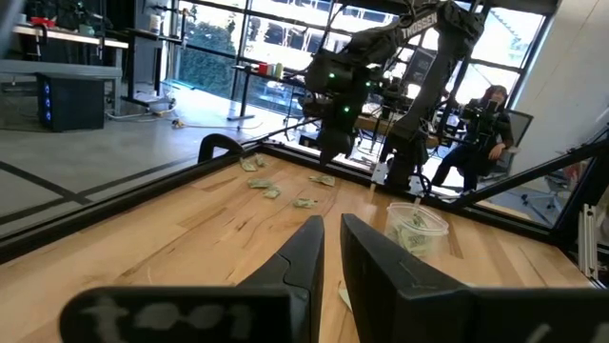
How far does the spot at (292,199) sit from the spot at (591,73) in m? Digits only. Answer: 4.09
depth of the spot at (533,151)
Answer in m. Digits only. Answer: 3.48
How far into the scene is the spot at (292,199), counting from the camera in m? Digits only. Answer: 0.59
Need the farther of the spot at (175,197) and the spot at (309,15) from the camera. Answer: spot at (309,15)
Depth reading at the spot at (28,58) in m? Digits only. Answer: 2.98
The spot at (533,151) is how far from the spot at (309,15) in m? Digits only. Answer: 3.07
